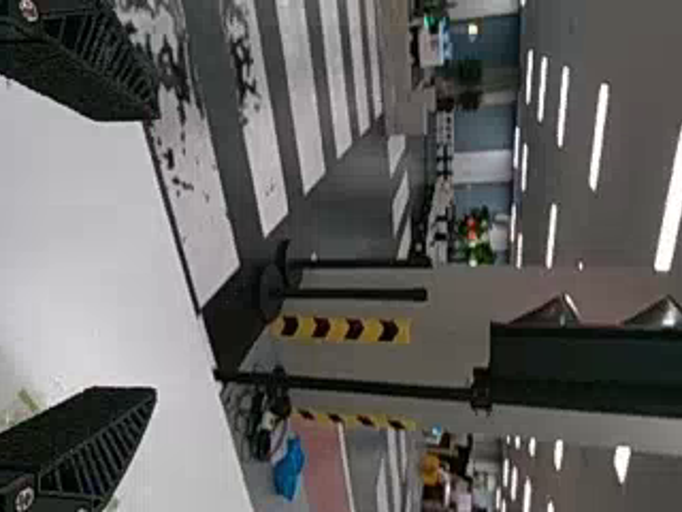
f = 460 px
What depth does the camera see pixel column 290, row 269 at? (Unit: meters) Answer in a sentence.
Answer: In camera coordinates, pixel column 290, row 269 has a depth of 2.89 m.
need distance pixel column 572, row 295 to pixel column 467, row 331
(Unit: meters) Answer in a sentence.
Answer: The Euclidean distance from pixel column 572, row 295 to pixel column 467, row 331 measures 0.69 m.
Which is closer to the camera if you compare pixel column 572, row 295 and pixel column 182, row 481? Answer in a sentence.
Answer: Comparing pixel column 572, row 295 and pixel column 182, row 481, the smaller distance from the camera belongs to pixel column 182, row 481.
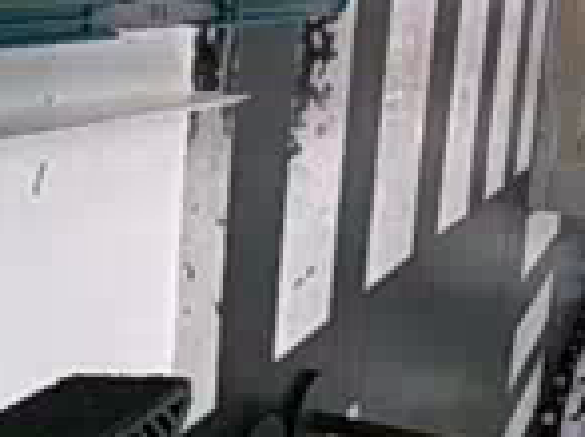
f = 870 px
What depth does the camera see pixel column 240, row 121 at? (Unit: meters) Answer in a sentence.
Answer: In camera coordinates, pixel column 240, row 121 has a depth of 2.26 m.
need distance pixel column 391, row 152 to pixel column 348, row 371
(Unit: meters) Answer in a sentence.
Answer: The Euclidean distance from pixel column 391, row 152 to pixel column 348, row 371 measures 0.84 m.
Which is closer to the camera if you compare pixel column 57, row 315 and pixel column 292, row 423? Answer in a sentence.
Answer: Comparing pixel column 57, row 315 and pixel column 292, row 423, the smaller distance from the camera belongs to pixel column 57, row 315.
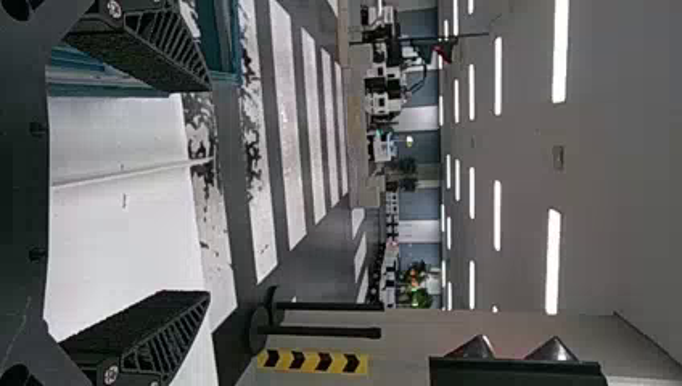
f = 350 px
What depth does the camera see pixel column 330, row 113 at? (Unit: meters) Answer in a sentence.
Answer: In camera coordinates, pixel column 330, row 113 has a depth of 5.18 m.
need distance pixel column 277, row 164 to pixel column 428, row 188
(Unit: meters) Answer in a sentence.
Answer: The Euclidean distance from pixel column 277, row 164 to pixel column 428, row 188 measures 11.72 m.
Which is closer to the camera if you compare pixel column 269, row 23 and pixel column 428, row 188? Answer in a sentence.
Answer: Comparing pixel column 269, row 23 and pixel column 428, row 188, the smaller distance from the camera belongs to pixel column 269, row 23.
